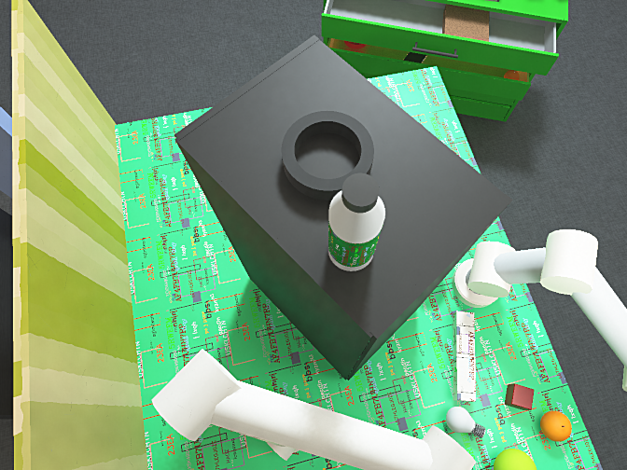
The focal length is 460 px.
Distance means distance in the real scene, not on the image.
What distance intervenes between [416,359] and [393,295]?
0.610 meters

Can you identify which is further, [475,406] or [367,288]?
[475,406]

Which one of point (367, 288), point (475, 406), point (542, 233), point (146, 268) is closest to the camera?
point (367, 288)

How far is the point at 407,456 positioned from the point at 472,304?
634 mm

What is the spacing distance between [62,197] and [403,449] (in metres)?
0.735

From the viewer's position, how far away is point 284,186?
0.531 metres

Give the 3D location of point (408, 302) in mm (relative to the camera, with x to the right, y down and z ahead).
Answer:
(100, 71, 478)

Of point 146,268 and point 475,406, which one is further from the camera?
point 146,268

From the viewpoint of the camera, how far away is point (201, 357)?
0.464 metres

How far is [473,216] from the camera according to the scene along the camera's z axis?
51.2 centimetres

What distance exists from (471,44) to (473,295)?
3.110ft

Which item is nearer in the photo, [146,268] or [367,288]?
[367,288]

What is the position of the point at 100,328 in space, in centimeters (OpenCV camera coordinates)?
(-40.0, 17.7, 89.8)

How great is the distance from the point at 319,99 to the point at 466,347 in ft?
2.247

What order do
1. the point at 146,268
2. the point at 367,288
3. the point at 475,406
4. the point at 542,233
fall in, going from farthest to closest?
the point at 542,233, the point at 146,268, the point at 475,406, the point at 367,288

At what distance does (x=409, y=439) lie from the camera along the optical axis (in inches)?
19.56

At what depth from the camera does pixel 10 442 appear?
1644mm

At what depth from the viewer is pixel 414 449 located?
1.602ft

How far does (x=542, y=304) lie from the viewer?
1.767 meters

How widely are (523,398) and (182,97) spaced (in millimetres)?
1872

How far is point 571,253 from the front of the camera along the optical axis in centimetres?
79.4

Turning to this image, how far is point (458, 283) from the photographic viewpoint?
3.470 feet

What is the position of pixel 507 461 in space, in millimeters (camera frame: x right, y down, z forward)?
(385, 450, 892)
